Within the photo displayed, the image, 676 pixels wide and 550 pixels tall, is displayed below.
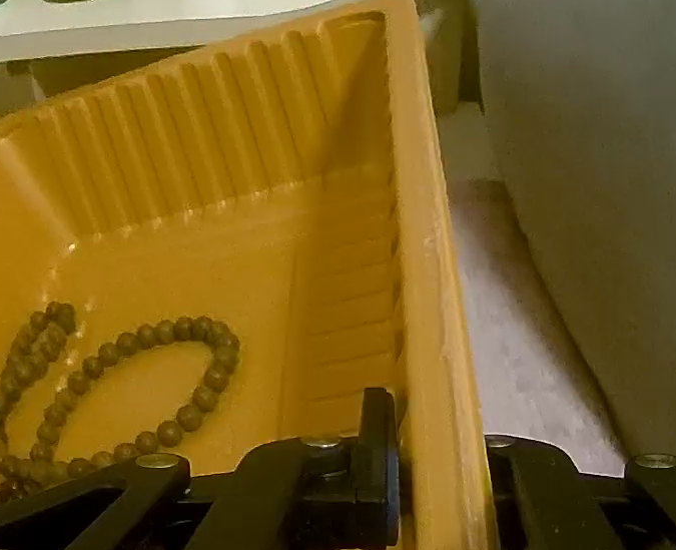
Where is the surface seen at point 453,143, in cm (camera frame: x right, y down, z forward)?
(6.2, -7.1, 39.7)

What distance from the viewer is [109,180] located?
0.324m

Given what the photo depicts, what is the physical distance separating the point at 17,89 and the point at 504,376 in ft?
0.834

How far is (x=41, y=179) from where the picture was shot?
322 millimetres

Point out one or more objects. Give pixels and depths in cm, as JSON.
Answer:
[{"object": "orange ribbed tray", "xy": [163, 136], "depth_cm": 31.3}]

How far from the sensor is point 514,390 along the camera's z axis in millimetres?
264

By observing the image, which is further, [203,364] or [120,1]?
[120,1]

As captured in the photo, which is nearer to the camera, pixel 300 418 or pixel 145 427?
pixel 300 418

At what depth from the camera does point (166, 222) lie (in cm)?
32.7

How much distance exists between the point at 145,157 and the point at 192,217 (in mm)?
34

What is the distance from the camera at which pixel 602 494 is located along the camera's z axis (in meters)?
0.082

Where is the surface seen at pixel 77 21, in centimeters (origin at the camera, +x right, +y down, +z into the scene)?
(-12.0, -11.3, 31.3)

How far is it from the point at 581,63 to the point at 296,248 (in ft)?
0.412

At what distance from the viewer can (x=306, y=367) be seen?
233mm

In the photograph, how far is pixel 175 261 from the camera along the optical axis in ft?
0.993

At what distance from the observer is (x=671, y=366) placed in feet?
0.697

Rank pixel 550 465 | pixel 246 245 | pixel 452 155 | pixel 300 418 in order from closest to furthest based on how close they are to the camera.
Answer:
pixel 550 465, pixel 300 418, pixel 246 245, pixel 452 155

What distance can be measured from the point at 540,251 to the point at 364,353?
0.333 feet
